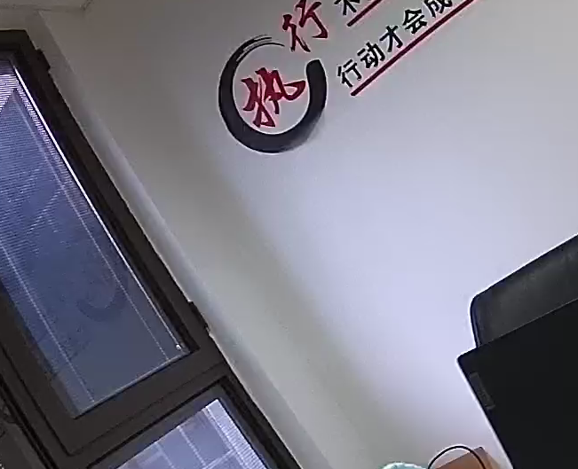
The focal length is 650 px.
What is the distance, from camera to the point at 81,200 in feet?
6.768

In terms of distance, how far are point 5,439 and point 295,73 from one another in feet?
4.346

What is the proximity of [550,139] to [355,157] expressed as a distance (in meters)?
0.575

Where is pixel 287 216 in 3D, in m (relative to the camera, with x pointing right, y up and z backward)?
(-0.006, 0.057, -2.124)

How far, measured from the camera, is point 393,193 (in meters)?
1.923

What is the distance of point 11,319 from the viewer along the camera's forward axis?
160.3cm

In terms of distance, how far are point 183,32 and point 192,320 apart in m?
0.975

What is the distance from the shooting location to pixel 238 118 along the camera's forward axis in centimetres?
215.2

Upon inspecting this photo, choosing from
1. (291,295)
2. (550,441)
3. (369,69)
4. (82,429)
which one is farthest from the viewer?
(291,295)

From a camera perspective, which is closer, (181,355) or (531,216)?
(531,216)

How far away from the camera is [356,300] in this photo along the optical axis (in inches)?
80.60

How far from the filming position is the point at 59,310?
176.1cm

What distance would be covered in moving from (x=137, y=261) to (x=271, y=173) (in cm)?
50.3

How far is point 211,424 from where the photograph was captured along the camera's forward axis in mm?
1913

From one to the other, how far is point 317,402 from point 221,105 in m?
1.021

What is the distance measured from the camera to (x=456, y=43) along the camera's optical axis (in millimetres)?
1752

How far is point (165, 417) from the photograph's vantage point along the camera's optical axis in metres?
1.776

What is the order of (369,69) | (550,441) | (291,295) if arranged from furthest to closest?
(291,295), (369,69), (550,441)

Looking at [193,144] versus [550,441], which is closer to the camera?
[550,441]

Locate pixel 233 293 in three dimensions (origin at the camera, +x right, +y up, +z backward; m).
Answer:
(-0.176, -0.183, -2.117)

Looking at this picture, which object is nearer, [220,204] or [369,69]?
[369,69]

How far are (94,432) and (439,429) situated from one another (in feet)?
3.459

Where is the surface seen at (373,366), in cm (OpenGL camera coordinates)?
(26.4, -41.5, -205.7)
